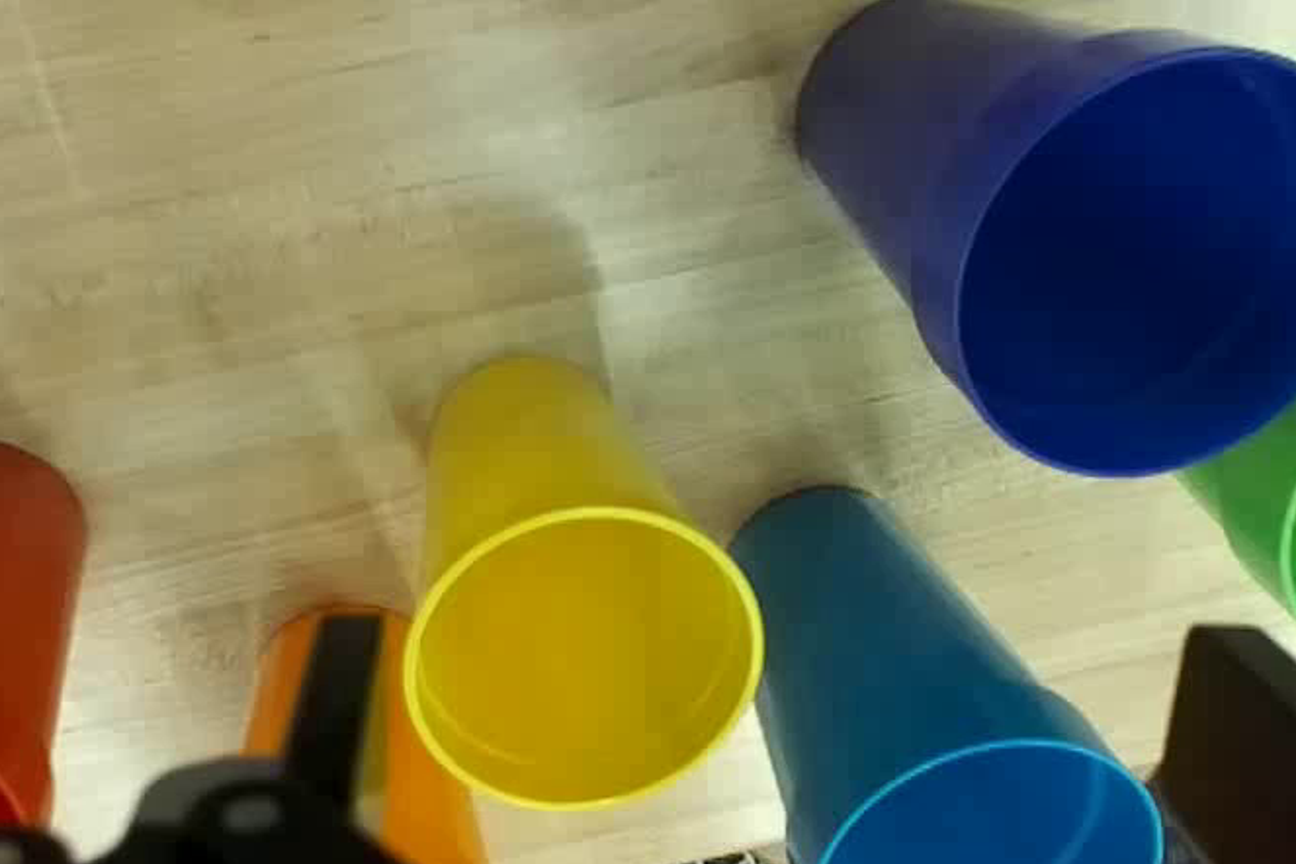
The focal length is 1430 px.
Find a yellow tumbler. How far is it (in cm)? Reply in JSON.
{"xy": [585, 644], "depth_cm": 40.1}
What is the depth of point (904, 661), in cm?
37.6
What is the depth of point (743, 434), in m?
0.461
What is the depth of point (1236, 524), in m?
0.343
